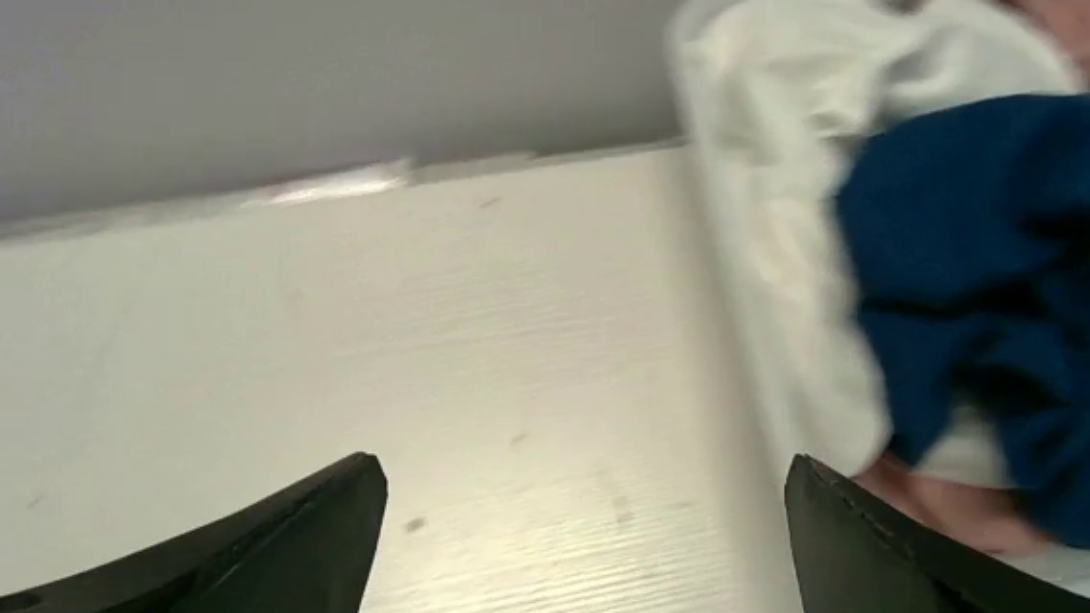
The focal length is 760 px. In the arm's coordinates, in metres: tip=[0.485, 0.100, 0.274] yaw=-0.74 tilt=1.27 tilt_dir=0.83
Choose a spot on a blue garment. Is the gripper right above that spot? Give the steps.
Blue garment: at (1044, 279)
Going straight down, the gripper lands at: (607, 609)
Gap right in the picture ≈ 0.175 m
Gap up in the picture ≈ 0.112 m
Picture right, in the arm's axes = (cos(yaw), sin(yaw)) = (cos(-0.74), sin(-0.74)) = (0.738, -0.674)
Picture up, in the arm's axes = (-sin(yaw), cos(yaw)) = (0.674, 0.738)
Move = gap right × picture right + gap up × picture up = 0.175 × (0.738, -0.674) + 0.112 × (0.674, 0.738) = (0.205, -0.035) m
Target = tip + move = (0.485, 0.100) + (0.205, -0.035) = (0.690, 0.065) m
Distance to move = √(0.205² + (-0.035)²) = 0.208 m
Lined up (within 0.02 m)? 0.208 ≥ 0.02, so no
